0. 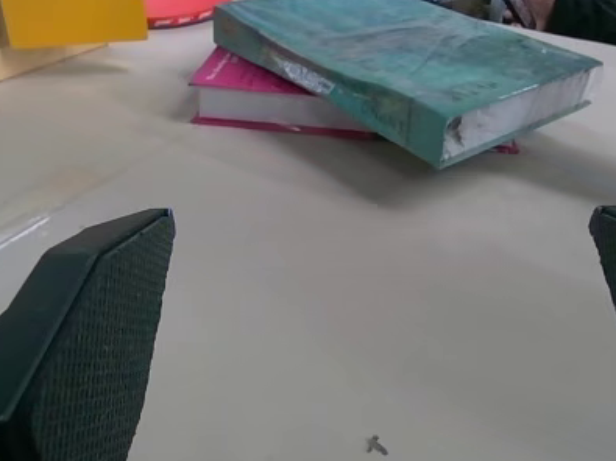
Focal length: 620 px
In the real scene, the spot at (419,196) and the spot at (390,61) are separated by 93 mm, point to point.
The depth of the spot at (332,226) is 327 mm.
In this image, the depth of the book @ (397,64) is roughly 381 mm.
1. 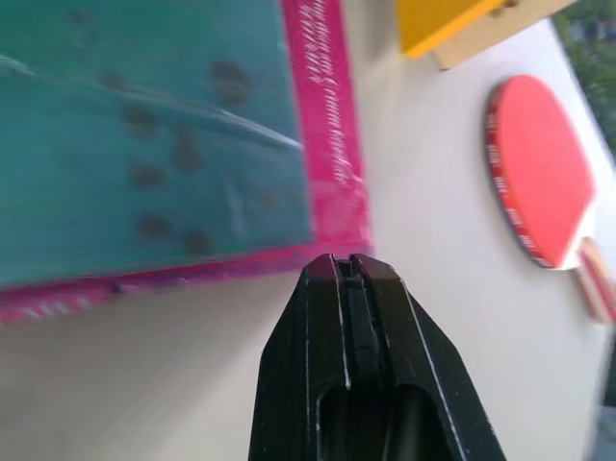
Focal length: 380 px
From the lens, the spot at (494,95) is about 286 mm away.
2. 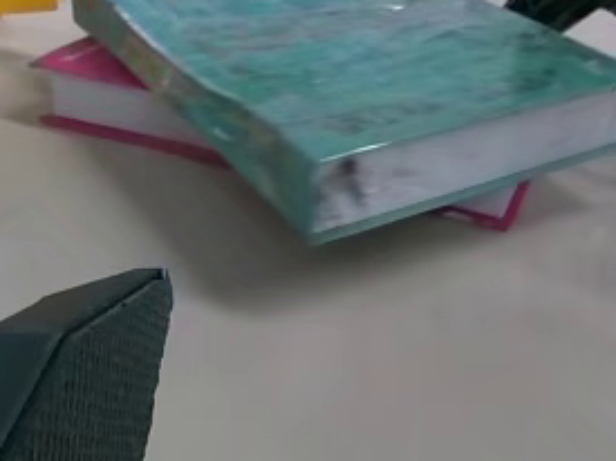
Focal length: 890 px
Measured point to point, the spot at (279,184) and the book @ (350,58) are 88 mm apart.
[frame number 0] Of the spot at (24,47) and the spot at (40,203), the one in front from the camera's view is the spot at (40,203).
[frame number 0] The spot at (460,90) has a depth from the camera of 351 mm.
